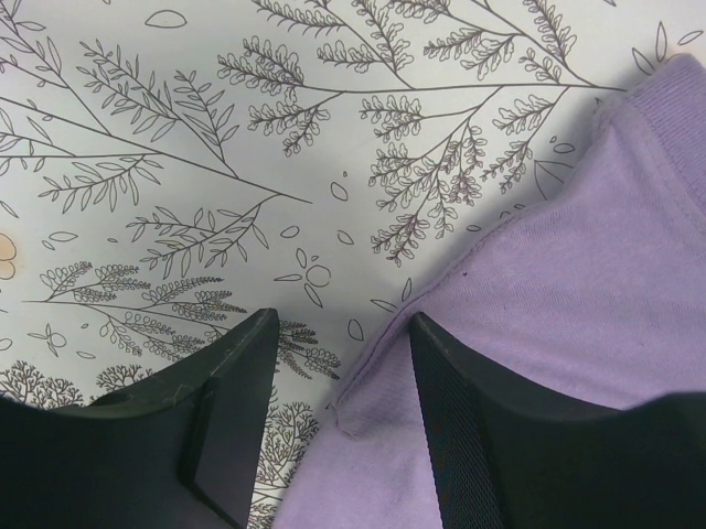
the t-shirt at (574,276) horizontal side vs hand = right
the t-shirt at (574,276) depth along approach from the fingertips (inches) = 0.4
